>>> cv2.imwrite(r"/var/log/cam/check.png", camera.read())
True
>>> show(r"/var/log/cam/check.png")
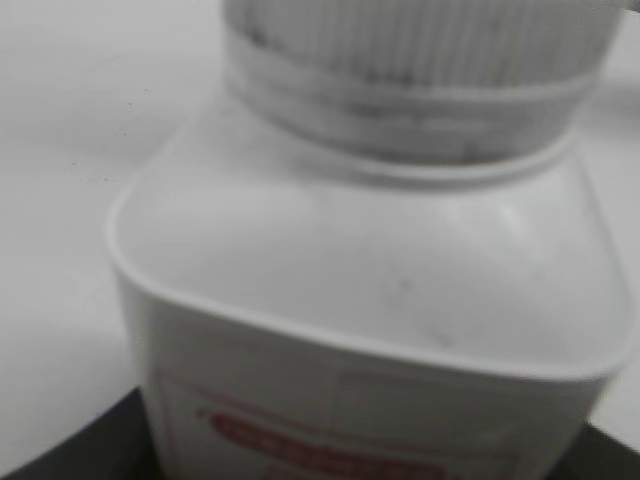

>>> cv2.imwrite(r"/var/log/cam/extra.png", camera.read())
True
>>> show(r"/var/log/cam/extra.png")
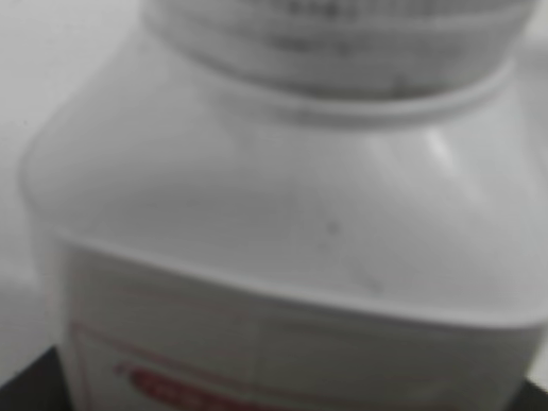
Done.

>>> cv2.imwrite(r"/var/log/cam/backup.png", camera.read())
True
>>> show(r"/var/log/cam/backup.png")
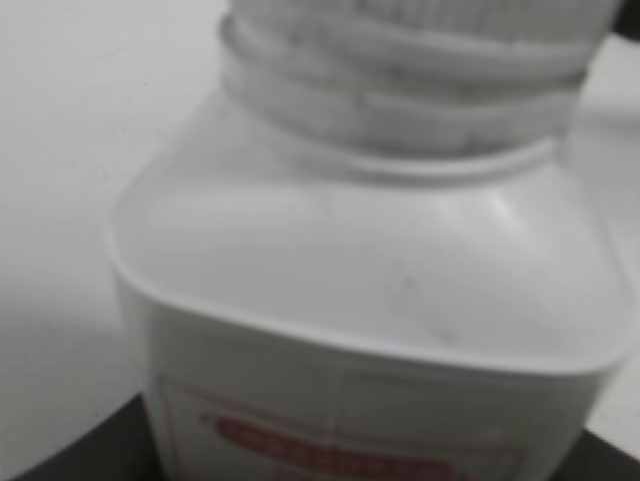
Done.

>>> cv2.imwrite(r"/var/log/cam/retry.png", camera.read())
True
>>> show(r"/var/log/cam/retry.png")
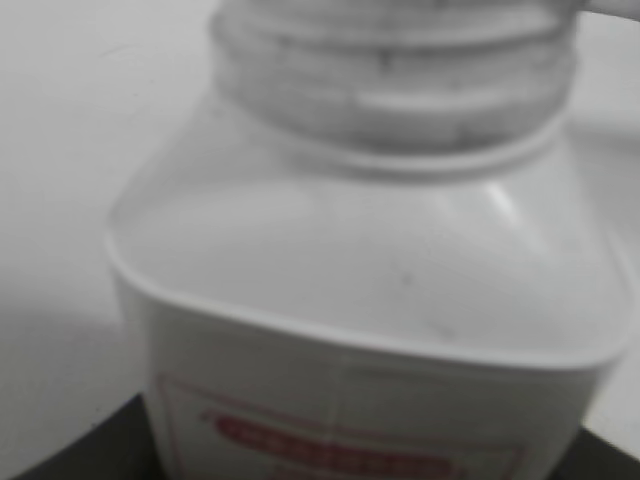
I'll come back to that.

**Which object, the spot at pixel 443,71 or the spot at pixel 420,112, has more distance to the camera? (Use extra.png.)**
the spot at pixel 443,71

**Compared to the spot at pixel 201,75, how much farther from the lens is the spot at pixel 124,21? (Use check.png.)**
5.9 cm

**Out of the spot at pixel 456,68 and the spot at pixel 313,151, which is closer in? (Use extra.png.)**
the spot at pixel 313,151

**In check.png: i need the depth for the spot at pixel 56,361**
12.8 cm

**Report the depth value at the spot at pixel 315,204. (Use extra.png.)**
16.6 cm

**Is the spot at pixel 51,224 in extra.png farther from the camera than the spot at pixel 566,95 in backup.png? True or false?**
false

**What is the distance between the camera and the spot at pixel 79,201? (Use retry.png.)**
17.3 cm

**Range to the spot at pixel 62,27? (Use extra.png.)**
23.8 cm

